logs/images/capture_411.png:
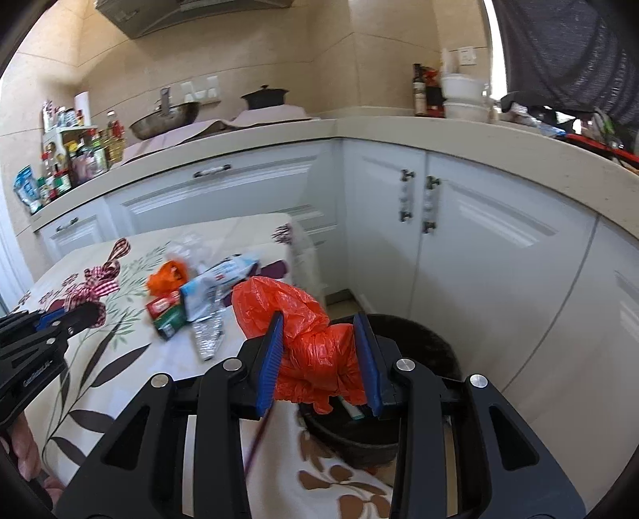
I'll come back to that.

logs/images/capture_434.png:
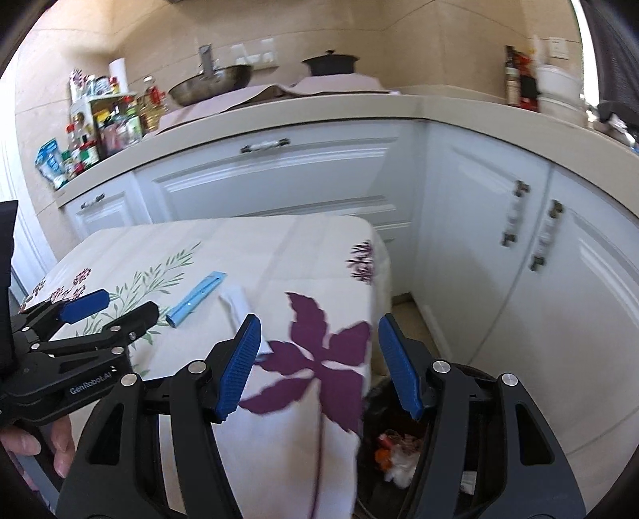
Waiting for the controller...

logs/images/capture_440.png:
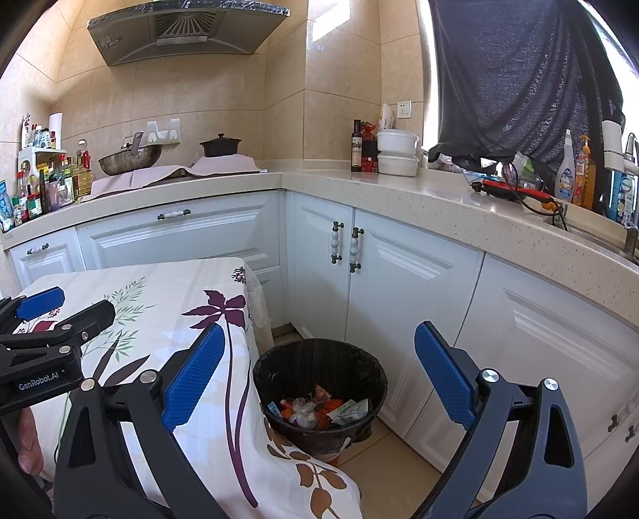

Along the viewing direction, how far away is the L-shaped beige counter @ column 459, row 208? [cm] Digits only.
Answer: 33.2
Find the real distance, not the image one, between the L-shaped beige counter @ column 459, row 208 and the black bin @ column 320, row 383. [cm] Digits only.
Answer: 50.1
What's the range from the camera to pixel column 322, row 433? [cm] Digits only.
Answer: 31.9
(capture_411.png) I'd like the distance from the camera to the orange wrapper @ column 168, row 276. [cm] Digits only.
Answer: 25.1
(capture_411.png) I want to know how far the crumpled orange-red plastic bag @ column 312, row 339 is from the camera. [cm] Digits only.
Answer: 11.0
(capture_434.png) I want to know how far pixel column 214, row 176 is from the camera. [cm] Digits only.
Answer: 56.6
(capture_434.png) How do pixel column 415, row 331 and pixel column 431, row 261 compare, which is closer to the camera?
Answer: pixel column 431, row 261
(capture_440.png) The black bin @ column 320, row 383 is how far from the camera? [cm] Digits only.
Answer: 55.9
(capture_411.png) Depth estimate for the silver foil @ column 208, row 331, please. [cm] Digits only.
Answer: 20.4
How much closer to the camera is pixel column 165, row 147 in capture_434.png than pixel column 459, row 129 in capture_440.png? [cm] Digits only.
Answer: 34.8
